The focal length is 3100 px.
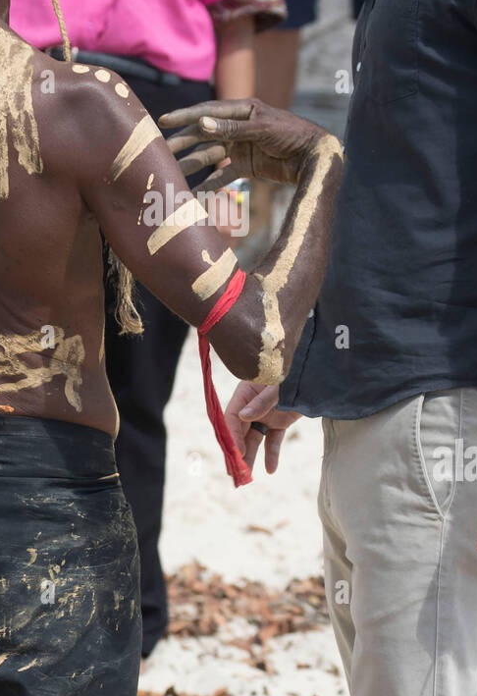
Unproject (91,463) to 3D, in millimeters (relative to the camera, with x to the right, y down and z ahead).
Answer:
(-197, 155, 4156)

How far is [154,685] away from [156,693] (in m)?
0.08

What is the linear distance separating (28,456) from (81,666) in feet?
0.92

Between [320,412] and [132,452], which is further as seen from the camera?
[132,452]

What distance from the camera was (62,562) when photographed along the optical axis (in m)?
4.03

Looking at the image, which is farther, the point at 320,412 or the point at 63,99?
the point at 320,412

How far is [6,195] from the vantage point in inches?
152

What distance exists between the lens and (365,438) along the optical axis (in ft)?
15.6

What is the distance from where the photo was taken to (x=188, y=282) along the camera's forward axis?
12.8 feet

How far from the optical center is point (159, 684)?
25.0ft

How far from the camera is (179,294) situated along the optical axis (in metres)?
3.91

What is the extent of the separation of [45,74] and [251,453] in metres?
1.72

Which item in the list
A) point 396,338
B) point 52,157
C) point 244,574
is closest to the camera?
point 52,157

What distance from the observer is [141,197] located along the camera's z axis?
385cm

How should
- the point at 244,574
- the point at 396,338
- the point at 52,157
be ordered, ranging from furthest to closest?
the point at 244,574 → the point at 396,338 → the point at 52,157

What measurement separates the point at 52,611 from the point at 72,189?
55 cm

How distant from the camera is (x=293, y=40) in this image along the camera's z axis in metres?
10.6

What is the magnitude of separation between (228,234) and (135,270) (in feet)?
2.78

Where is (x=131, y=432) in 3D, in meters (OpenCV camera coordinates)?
(-0.26, 0.20, 7.44)

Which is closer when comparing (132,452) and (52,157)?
(52,157)

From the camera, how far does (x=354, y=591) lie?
4.83m

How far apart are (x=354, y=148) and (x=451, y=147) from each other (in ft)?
1.08

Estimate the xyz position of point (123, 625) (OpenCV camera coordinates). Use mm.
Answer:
(-155, 373, 4175)
